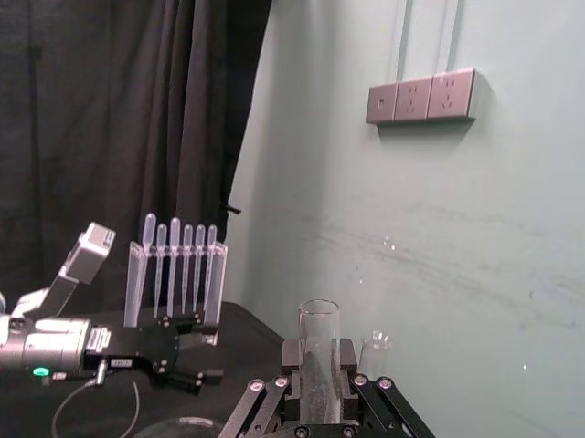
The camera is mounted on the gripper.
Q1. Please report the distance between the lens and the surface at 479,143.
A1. Approx. 0.696 meters.

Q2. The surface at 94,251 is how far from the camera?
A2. Approx. 0.321 meters.

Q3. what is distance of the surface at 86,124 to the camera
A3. Approx. 1.077 meters.

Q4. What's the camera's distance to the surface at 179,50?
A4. Approx. 0.942 meters.

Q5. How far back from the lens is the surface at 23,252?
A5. Approx. 1.075 meters.

